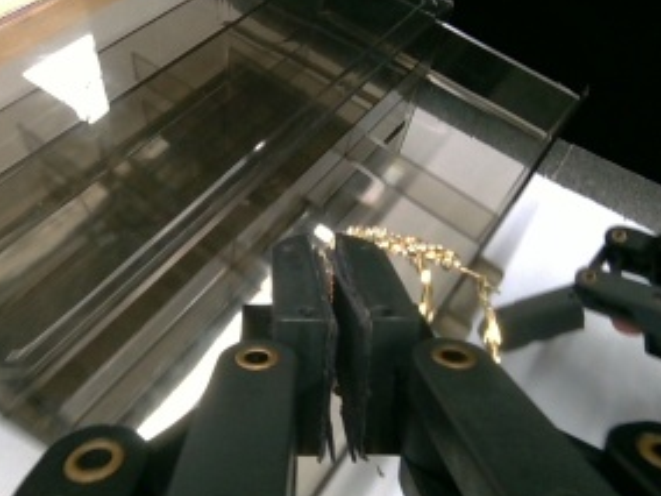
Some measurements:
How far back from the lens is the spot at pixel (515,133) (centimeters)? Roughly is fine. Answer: 26
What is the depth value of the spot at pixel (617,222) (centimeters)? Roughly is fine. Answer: 31
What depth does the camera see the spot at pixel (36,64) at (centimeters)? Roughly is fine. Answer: 22
